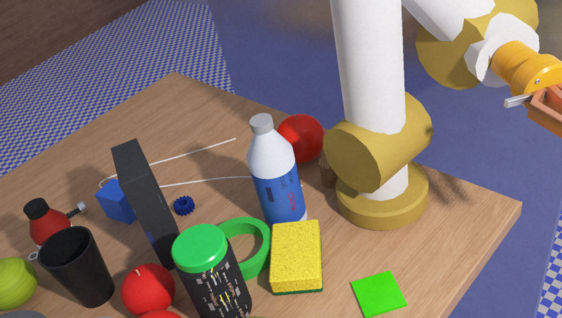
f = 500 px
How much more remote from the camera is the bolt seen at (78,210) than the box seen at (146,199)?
20.7 centimeters
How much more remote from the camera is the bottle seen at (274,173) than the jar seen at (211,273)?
10.7 centimeters
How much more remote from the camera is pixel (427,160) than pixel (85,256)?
38.0 centimeters
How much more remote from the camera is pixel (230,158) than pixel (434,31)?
30.9 centimeters
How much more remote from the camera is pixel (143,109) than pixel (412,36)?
22.9 centimeters
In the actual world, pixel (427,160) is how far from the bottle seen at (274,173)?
47.2 centimeters
